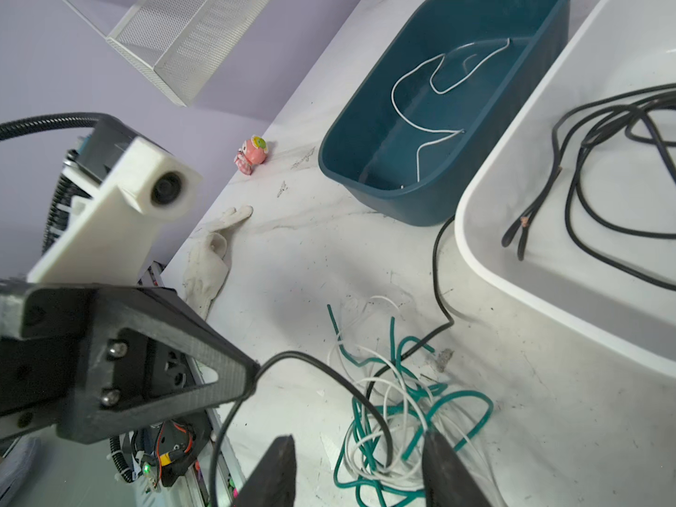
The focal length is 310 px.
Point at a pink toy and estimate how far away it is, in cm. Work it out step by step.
Pixel: (253, 152)
Edges: (238, 167), (265, 141)
Size in the image = sqrt((265 - 238)**2 + (167 - 141)**2) = 37 px
True size ~ 6.1 cm
Depth = focal length * true size / size in the image = 310 * 6.1 / 37 = 51.1 cm
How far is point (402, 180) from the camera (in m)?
0.331
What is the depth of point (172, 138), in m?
0.549
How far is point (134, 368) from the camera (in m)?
0.153
